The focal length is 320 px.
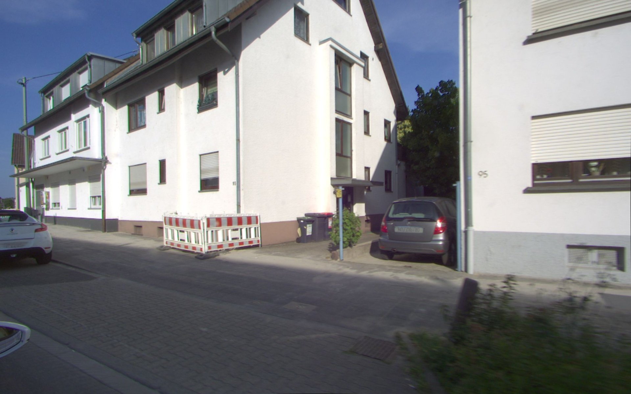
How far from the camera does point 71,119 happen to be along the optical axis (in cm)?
1842

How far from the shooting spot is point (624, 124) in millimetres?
5488

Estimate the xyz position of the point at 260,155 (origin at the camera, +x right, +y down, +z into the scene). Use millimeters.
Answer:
(-1854, -1532, 10769)

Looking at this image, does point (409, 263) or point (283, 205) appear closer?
point (409, 263)

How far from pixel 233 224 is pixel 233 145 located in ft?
8.53

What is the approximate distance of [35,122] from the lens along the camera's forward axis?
67.4 feet

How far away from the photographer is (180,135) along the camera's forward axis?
40.6ft

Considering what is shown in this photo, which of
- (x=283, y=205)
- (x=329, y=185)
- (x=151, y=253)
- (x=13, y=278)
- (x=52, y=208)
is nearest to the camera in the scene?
(x=13, y=278)

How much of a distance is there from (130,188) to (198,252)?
748cm

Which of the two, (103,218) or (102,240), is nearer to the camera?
(102,240)

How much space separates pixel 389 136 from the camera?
61.5ft

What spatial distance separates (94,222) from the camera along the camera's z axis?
16.1 m

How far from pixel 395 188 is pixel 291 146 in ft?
30.0

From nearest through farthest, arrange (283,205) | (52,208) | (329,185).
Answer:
(283,205)
(329,185)
(52,208)

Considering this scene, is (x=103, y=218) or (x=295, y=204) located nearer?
(x=295, y=204)

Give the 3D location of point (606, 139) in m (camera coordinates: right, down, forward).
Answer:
(5.04, -1.06, 5.60)

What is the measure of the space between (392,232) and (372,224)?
29.6 ft

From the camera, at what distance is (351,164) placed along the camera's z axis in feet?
48.3

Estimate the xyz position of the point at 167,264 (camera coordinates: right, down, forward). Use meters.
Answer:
(-3.73, 1.48, 8.10)

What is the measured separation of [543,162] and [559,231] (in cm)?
125

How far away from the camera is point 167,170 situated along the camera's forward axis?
12663 mm

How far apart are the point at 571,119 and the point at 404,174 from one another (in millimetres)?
14218

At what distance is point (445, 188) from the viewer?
677 inches
